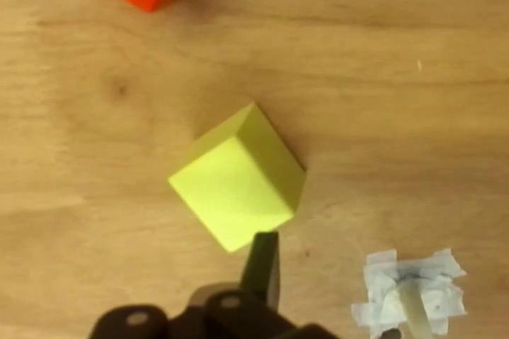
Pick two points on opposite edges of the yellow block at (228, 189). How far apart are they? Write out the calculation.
Actual span ≈ 4.0 cm
Endpoints: (194, 213), (287, 148)
Apparent span = √((287 − 194)² + (213 − 148)²) = 113 px
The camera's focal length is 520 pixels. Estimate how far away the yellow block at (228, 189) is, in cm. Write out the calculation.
Distance from the camera = focal length × actual span ÷ apparent span = 520 × 4.0 ÷ 113 = 18.4 cm
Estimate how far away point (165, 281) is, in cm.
21.6
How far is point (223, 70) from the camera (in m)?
0.18
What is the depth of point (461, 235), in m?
0.21
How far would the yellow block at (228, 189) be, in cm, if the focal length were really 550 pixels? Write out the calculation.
Distance from the camera = focal length × actual span ÷ apparent span = 550 × 4.0 ÷ 113 = 19.5 cm
